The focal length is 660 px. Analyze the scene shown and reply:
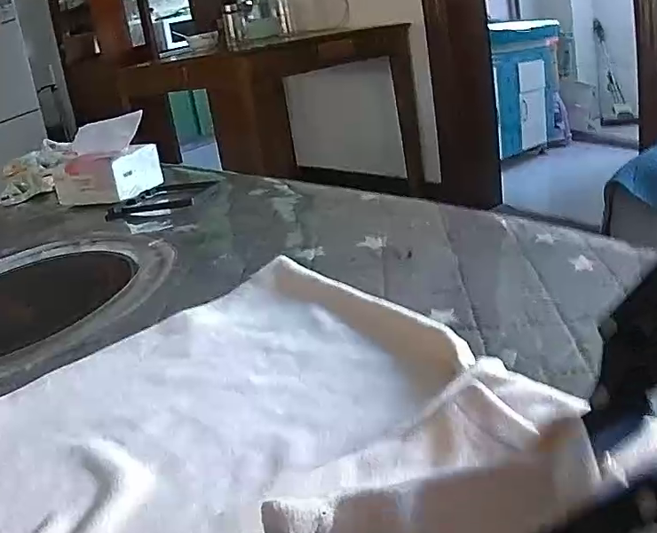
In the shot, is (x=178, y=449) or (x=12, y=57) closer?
(x=178, y=449)

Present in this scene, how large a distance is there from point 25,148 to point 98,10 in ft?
3.362

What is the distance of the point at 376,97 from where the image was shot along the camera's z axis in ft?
8.365

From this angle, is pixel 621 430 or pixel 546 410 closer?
pixel 621 430

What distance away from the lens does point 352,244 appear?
0.531m

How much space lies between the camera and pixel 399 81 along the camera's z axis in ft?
7.753

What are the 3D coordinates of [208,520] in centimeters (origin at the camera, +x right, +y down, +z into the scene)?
(-4.8, 10.1, 24.8)

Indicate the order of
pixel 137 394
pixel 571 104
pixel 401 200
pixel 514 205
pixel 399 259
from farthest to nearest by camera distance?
1. pixel 571 104
2. pixel 514 205
3. pixel 401 200
4. pixel 399 259
5. pixel 137 394

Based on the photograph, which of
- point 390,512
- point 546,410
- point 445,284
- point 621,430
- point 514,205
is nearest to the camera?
point 390,512

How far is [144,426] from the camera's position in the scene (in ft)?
1.042

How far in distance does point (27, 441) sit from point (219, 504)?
0.132m

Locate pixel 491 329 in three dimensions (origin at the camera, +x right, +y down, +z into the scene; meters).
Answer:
(0.095, 0.035, 0.376)

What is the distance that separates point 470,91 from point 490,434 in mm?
2309

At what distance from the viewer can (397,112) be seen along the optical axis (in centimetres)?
243.2

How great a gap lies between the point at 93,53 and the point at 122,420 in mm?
4421

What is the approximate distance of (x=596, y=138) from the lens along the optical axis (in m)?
3.601

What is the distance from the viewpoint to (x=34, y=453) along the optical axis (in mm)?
305

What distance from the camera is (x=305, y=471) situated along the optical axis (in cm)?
26.7

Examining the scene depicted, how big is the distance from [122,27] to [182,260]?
4009 millimetres

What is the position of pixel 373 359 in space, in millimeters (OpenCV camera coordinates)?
(24, 49, 350)

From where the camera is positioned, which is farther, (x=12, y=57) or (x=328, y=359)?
(x=12, y=57)

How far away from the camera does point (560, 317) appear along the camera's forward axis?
14.95 inches

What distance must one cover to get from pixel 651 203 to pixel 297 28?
1.834m
